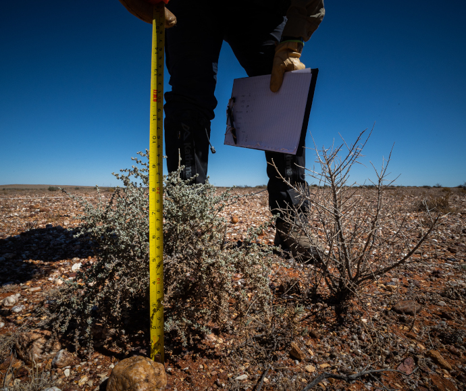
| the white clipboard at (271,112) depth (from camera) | 68.8 cm |
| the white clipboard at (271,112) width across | 24.3 cm |
